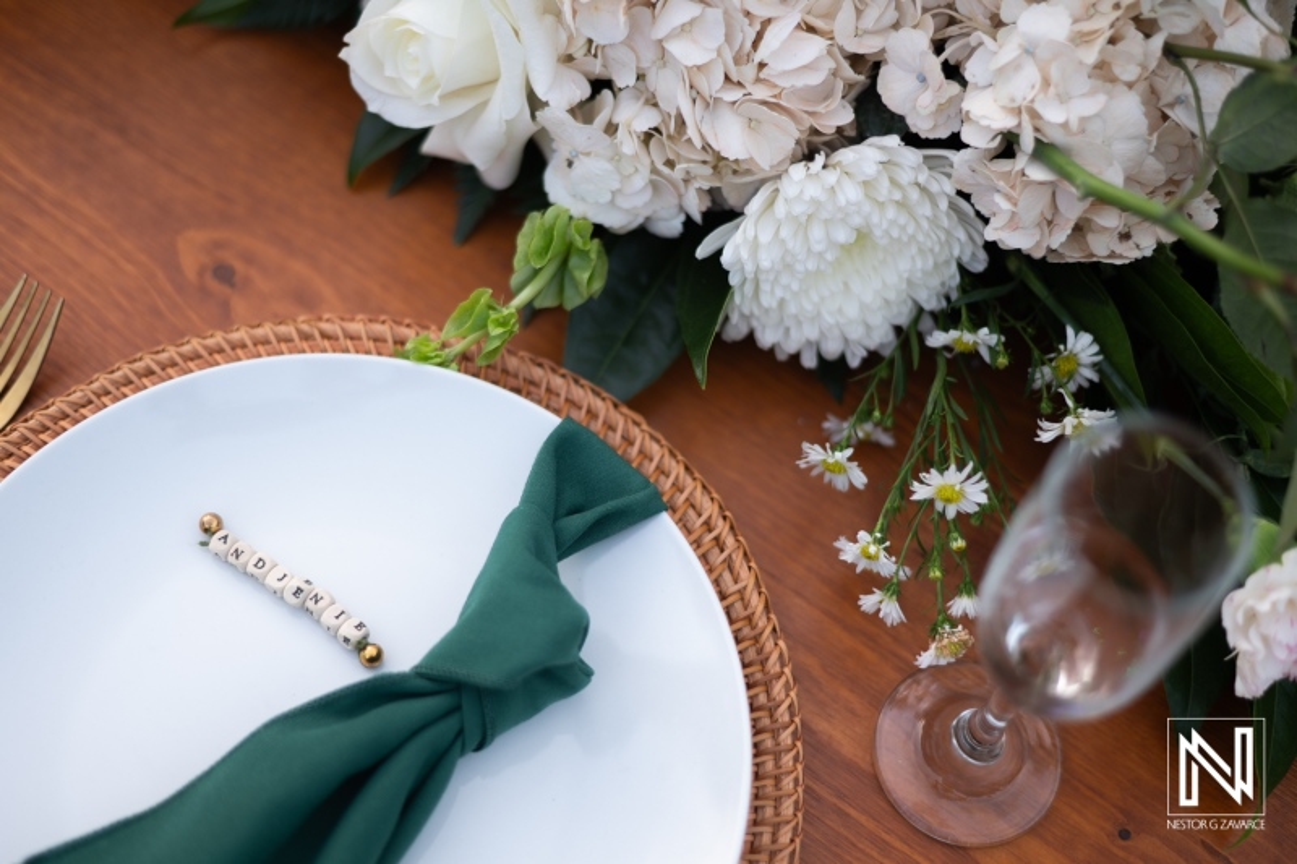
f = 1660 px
Prompt: How wide does the hand have to open to take the white chrysanthemum at pixel (847, 252)?
Response: 9.0 centimeters

Prompt: Along its longest axis, how long is the beaded name bracelet?
Response: 7.7 centimeters

Prompt: How far away from the viewer does the white chrysanthemum at pixel (847, 252) sit?
Response: 58.9 centimeters

Prompt: From the camera, how far is the beaded name bracelet?
Response: 56.0 centimeters

Prompt: What's the depth of the wine glass in this frame?
Response: 50.7 centimeters

Prompt: Which one is more in the foreground, the flower stem at pixel (1158, 216) or the greenery sprig at pixel (534, 282)?
Response: The flower stem

